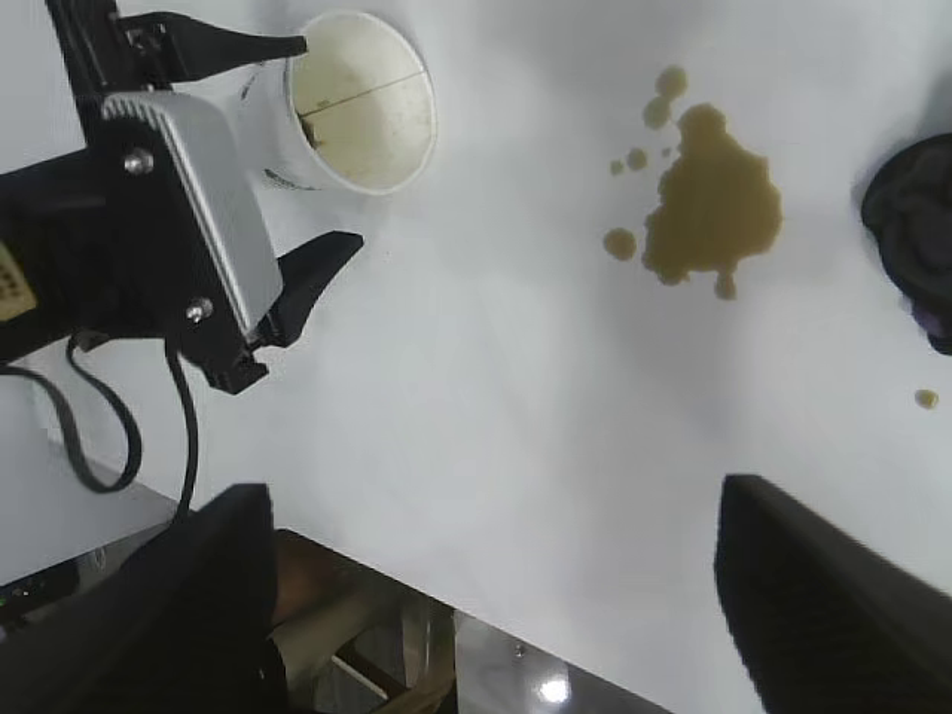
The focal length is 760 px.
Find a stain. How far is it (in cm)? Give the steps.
Pixel: (719, 216)
Endpoints: (659, 185), (781, 224)
Apparent size = √((781 - 659)² + (224 - 185)²) = 128 px
Real size ≈ 5.3 cm
Distance = focal length · real size / apparent size = 760 · 5.3 / 128 = 31.5 cm
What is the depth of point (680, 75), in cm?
31.7
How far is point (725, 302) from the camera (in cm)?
32.2
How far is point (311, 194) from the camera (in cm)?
46.7
